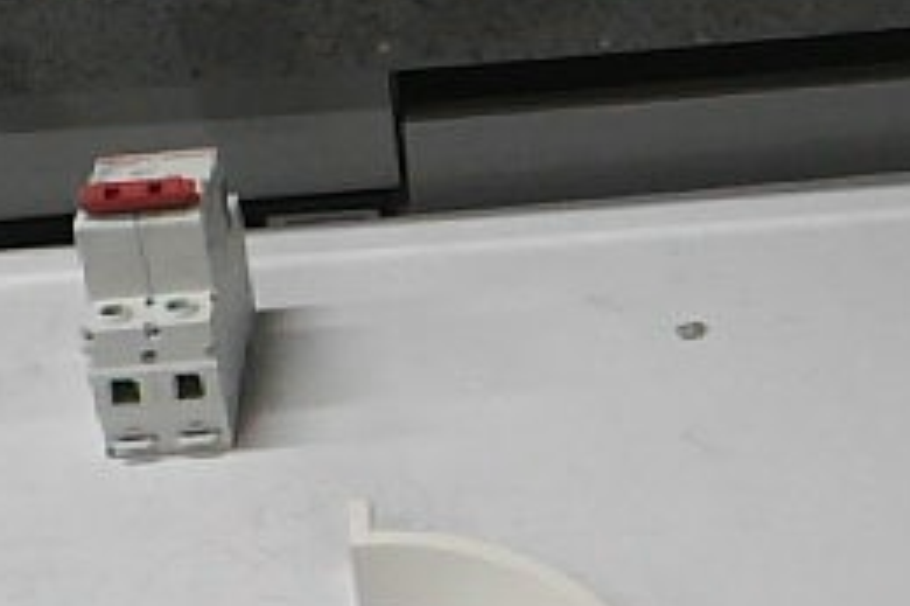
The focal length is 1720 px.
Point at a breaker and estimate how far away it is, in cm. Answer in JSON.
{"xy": [155, 215], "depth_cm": 45.7}
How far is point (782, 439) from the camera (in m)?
0.452
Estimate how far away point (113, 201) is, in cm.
45.7
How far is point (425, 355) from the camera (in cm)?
50.6
